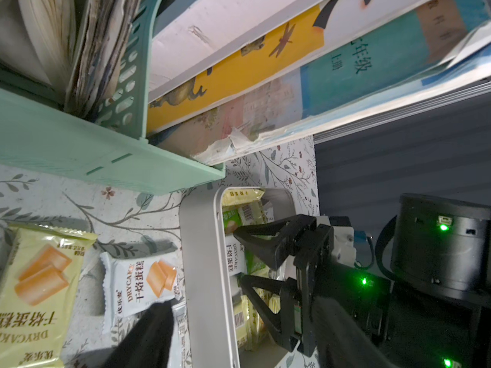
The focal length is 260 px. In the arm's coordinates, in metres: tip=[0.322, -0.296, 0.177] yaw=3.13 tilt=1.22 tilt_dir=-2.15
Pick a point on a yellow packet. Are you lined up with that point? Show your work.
Yellow packet: at (30, 295)
Going straight down, the gripper lands at: (54, 307)
Error right in the image: about -0.015 m
Error up in the image: about 0.007 m
Image right, in the arm's axes = (cos(yaw), sin(yaw)) = (cos(3.13), sin(3.13)) = (-1.000, 0.012)
Image up, in the arm's axes = (-sin(yaw), cos(yaw)) = (-0.012, -1.000)
Move = error right * image right + error up * image up = -0.015 * (-1.000, 0.012) + 0.007 * (-0.012, -1.000) = (0.015, -0.007) m
Target = tip + move = (0.322, -0.296) + (0.015, -0.007) = (0.337, -0.303) m
Length of the move = sqrt(0.015^2 + (-0.007)^2) = 0.017 m
Lined up (within 0.02 m)? 0.017 < 0.02, so yes
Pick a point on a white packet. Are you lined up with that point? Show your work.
White packet: at (143, 283)
Going straight down, the gripper lands at: (54, 307)
Error right in the image: about 0.063 m
Error up in the image: about 0.016 m
Image right, in the arm's axes = (cos(yaw), sin(yaw)) = (cos(3.13), sin(3.13)) = (-1.000, 0.012)
Image up, in the arm's axes = (-sin(yaw), cos(yaw)) = (-0.012, -1.000)
Move = error right * image right + error up * image up = 0.063 * (-1.000, 0.012) + 0.016 * (-0.012, -1.000) = (-0.063, -0.015) m
Target = tip + move = (0.322, -0.296) + (-0.063, -0.015) = (0.259, -0.311) m
Length of the move = sqrt((-0.063)^2 + (-0.015)^2) = 0.065 m
Lined up (within 0.02 m)? 0.065 >= 0.02, so no
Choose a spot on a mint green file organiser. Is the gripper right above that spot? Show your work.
Mint green file organiser: at (30, 134)
Going straight down, the gripper lands at: (54, 307)
Error right in the image: about -0.054 m
Error up in the image: about 0.078 m
Image right, in the arm's axes = (cos(yaw), sin(yaw)) = (cos(3.13), sin(3.13)) = (-1.000, 0.012)
Image up, in the arm's axes = (-sin(yaw), cos(yaw)) = (-0.012, -1.000)
Move = error right * image right + error up * image up = -0.054 * (-1.000, 0.012) + 0.078 * (-0.012, -1.000) = (0.053, -0.079) m
Target = tip + move = (0.322, -0.296) + (0.053, -0.079) = (0.375, -0.375) m
Length of the move = sqrt(0.053^2 + (-0.079)^2) = 0.095 m
Lined up (within 0.02 m)? 0.095 >= 0.02, so no
